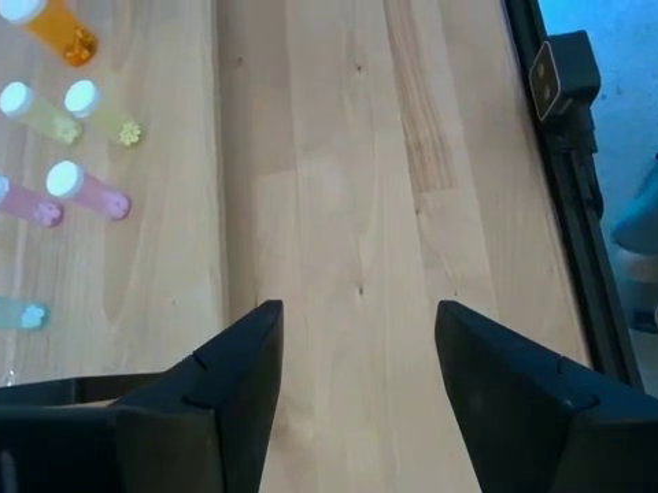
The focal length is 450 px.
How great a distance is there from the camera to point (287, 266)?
14.25 inches

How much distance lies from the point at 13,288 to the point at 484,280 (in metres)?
0.386

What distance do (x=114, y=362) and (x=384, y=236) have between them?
0.226 metres

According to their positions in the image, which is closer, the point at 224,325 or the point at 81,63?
the point at 224,325

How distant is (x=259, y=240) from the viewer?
374 mm

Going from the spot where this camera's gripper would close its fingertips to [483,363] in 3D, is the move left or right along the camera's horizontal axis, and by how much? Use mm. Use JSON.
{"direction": "right", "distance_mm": 21}

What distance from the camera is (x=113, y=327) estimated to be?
1.096 feet

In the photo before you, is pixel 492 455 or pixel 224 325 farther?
pixel 224 325

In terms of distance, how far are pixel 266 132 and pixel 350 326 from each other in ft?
0.626

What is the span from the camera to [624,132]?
1.127 m

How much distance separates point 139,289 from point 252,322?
11.05 inches

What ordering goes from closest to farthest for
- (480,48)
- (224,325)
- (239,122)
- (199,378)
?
(199,378) < (224,325) < (480,48) < (239,122)

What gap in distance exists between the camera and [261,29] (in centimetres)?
43.4

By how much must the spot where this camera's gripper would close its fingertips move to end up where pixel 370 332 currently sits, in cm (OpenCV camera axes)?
(2.4, 4.4, 22.2)

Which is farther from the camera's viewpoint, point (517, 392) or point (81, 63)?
point (81, 63)

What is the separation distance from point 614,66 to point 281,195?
1.205 meters

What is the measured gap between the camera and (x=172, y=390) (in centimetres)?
6.2

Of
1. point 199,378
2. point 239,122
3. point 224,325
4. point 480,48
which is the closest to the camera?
point 199,378

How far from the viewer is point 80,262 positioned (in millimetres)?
357

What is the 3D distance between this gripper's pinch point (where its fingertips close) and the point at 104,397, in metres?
0.139

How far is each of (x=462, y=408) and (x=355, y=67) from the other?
0.363m

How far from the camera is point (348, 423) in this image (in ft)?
1.044

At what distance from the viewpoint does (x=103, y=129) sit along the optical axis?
1.178 ft

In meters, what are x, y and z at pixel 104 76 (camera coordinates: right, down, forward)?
(-0.209, -0.159, 0.407)

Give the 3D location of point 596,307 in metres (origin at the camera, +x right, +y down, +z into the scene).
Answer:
(0.181, 0.041, 0.302)

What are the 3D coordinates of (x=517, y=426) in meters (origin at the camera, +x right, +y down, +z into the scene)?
(0.030, 0.029, 0.071)

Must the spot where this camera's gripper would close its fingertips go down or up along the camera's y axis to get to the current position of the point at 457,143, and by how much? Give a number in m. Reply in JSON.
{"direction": "up", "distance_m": 0.103}
